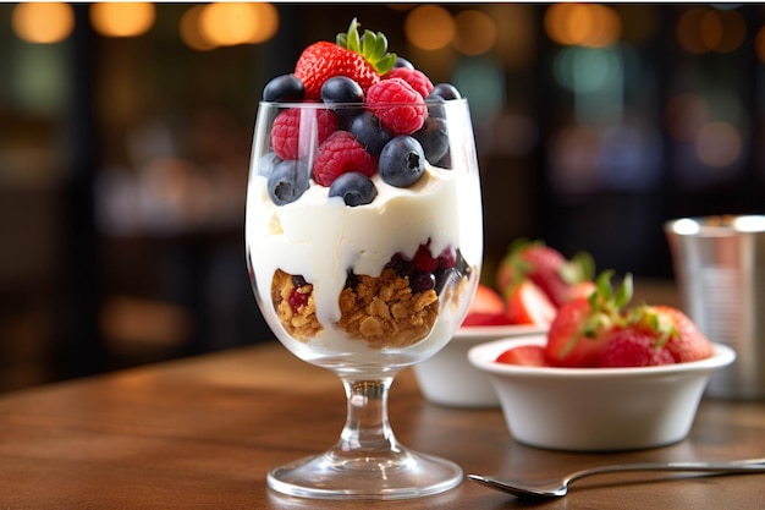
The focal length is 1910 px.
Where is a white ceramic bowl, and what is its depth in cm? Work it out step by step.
Location: (598, 401)
Edge pixels: (497, 394), (698, 404)
Apparent size = √((698 - 497)² + (404 - 394)²) = 201 px
Actual size ≈ 7.7 cm
Distance from the camera = focal length × actual size / apparent size = 1910 × 7.7 / 201 = 73.2 cm
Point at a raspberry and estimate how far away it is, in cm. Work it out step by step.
Location: (300, 131)
Edge pixels: (271, 144), (334, 115)
Apparent size = √((334 - 271)² + (144 - 115)²) = 69 px
Actual size ≈ 2.4 cm
Distance from the camera = focal length × actual size / apparent size = 1910 × 2.4 / 69 = 66.4 cm
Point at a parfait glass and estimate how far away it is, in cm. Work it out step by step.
Location: (362, 270)
Edge pixels: (362, 105), (369, 498)
Apparent size = √((369 - 362)² + (498 - 105)²) = 393 px
Actual size ≈ 13.6 cm
Distance from the camera = focal length × actual size / apparent size = 1910 × 13.6 / 393 = 66.1 cm
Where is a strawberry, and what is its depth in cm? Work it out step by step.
Location: (345, 60)
Edge pixels: (295, 73), (395, 54)
Apparent size = √((395 - 295)² + (73 - 54)²) = 102 px
Actual size ≈ 3.6 cm
Distance from the camera = focal length × actual size / apparent size = 1910 × 3.6 / 102 = 67.4 cm
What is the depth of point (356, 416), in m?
0.707
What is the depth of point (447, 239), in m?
0.665
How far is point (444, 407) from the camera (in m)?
0.839
